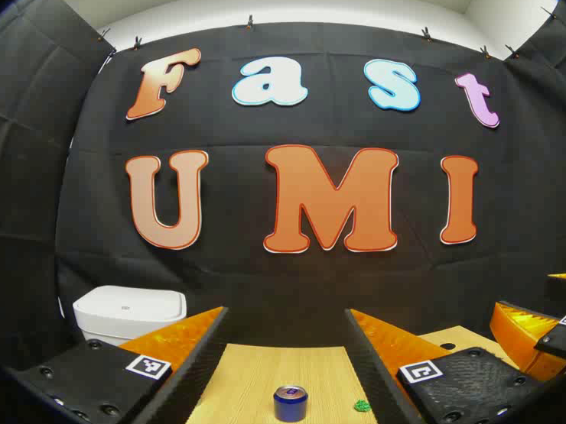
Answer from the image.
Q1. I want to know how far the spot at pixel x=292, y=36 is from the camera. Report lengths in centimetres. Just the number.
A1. 73.0

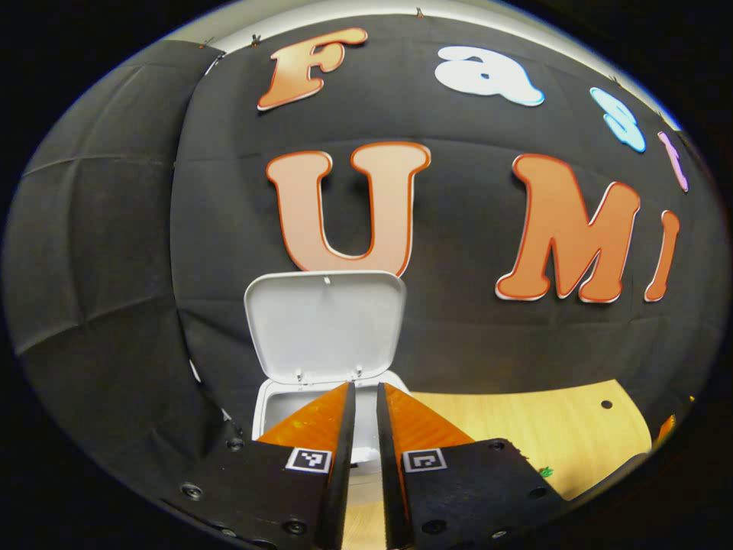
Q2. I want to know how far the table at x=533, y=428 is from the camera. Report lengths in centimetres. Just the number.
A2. 43.6

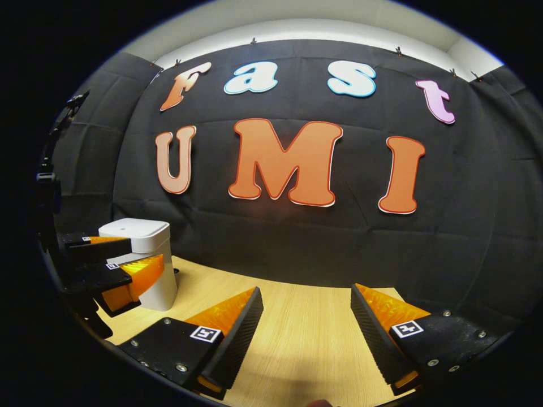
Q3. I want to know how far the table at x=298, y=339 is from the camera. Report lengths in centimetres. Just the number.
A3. 35.6

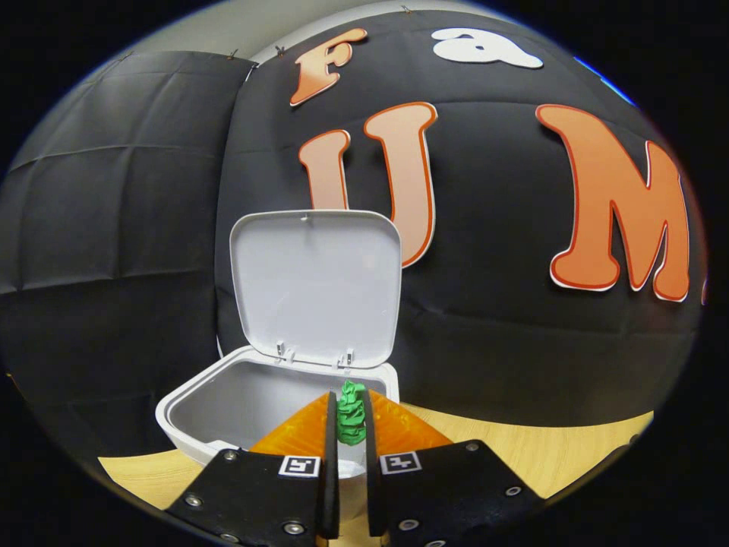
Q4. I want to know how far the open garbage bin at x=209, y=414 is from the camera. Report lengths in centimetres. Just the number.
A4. 17.6

